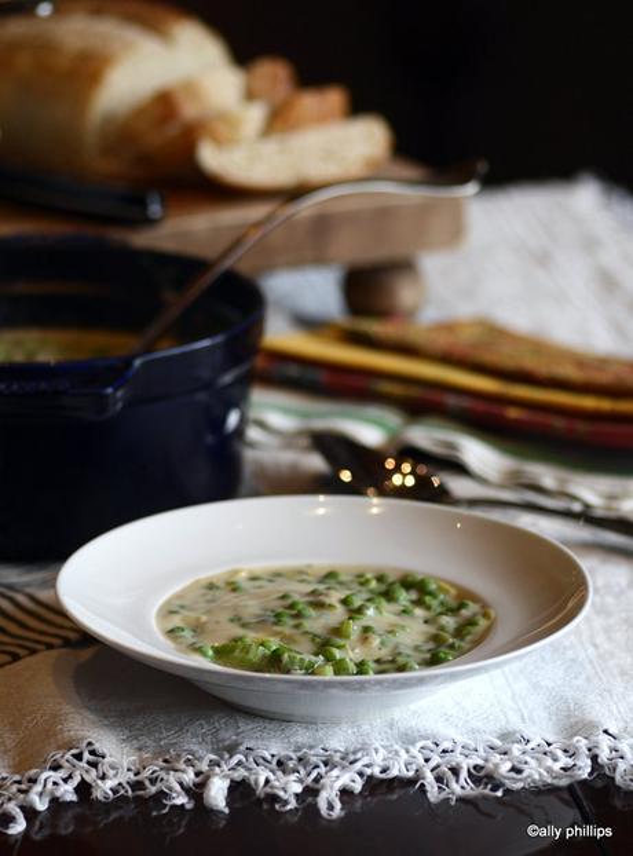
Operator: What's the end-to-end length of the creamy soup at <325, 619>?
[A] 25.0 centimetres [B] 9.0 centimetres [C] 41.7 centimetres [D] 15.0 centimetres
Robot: [D] 15.0 centimetres
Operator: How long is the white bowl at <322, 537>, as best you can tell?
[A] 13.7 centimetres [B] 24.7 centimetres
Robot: [B] 24.7 centimetres
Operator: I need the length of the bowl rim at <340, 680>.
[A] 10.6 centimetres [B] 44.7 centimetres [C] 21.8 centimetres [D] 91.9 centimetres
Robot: [C] 21.8 centimetres
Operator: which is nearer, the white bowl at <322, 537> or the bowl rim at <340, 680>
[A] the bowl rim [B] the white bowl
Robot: [A] the bowl rim
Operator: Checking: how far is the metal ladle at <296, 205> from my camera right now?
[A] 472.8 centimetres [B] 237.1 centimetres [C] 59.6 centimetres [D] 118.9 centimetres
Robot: [D] 118.9 centimetres
